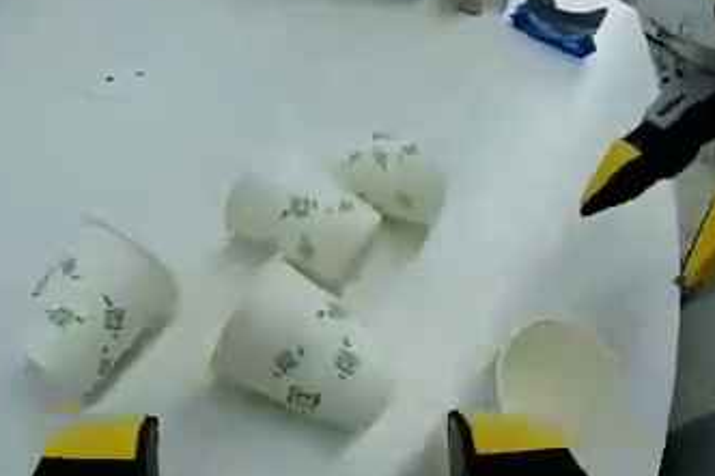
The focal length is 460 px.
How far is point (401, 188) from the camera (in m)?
0.31
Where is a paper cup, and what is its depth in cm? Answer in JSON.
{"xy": [293, 345], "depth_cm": 20.1}
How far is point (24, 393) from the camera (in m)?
0.21
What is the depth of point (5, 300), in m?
0.26
